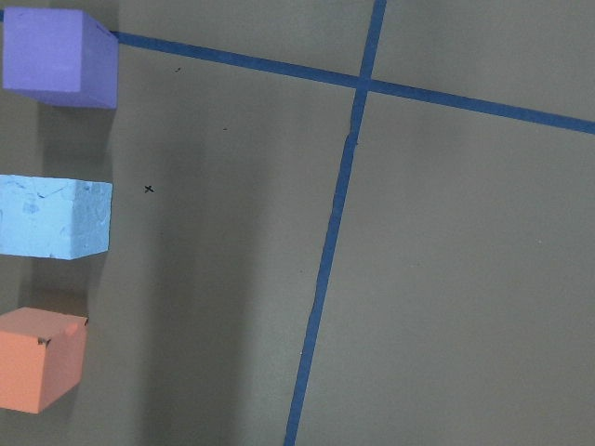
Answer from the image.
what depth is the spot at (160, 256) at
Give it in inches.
around 15.1 in
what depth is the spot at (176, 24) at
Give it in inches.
around 14.6 in
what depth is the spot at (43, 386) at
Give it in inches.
around 12.9 in
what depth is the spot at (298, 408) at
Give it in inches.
around 15.3 in
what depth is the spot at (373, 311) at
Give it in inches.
around 15.0 in
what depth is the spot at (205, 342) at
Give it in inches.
around 15.2 in
